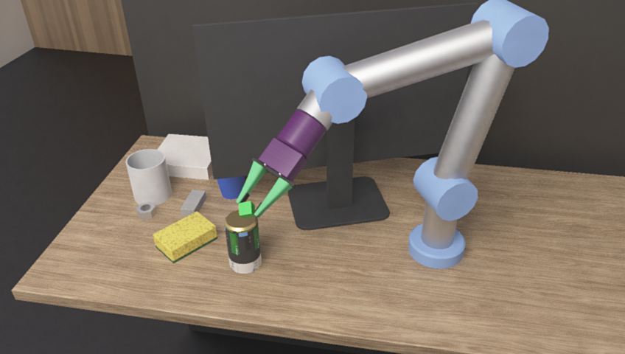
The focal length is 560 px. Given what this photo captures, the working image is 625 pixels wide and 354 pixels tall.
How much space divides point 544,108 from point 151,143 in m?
1.050

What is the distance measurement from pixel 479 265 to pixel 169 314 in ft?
2.066

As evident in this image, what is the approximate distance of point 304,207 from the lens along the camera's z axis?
1317mm

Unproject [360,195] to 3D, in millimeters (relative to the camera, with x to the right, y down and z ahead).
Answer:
(114, 45, 1352)

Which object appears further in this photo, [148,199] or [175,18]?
[175,18]

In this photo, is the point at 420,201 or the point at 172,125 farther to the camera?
the point at 172,125

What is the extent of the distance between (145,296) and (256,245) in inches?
9.37

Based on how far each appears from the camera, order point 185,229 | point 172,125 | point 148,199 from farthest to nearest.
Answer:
point 172,125, point 148,199, point 185,229

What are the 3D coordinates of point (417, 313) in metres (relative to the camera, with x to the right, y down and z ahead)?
(0.198, 0.257, 1.063)

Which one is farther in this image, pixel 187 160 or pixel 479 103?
pixel 187 160

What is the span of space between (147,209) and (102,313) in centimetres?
114.4

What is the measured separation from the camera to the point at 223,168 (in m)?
1.224

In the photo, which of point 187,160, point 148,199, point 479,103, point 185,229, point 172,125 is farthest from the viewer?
point 172,125

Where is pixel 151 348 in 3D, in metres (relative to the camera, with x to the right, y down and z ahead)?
(-0.606, 0.645, 2.123)

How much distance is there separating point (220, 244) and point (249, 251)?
134 mm

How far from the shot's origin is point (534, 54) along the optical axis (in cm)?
93.9

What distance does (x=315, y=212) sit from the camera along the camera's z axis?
1301 mm

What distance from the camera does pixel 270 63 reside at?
3.632ft

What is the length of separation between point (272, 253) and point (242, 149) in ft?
0.757

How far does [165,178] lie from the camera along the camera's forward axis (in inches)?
52.61

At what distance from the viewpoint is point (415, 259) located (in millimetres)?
1175

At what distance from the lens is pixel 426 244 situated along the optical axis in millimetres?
1167

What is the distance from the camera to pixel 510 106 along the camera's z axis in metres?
1.432
